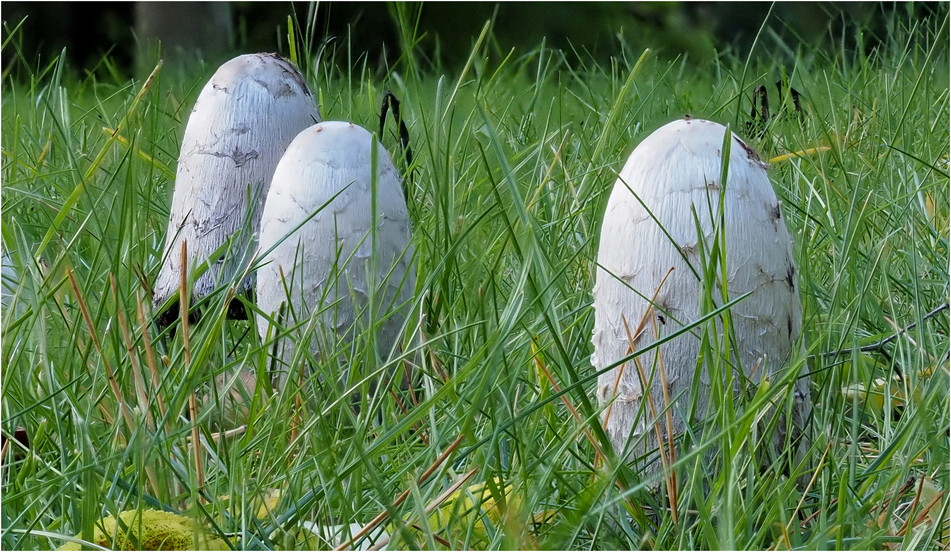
Across, is the mushroom with grey streaked cap at (677, 245) bigger than 0.02m? (Y/N) Y
Estimate depth: the brown twig at (188, 365). Measure in m. Number only. 0.415
How long is the mushroom with grey streaked cap at (677, 245) at its longest point in m? Number only. 0.102
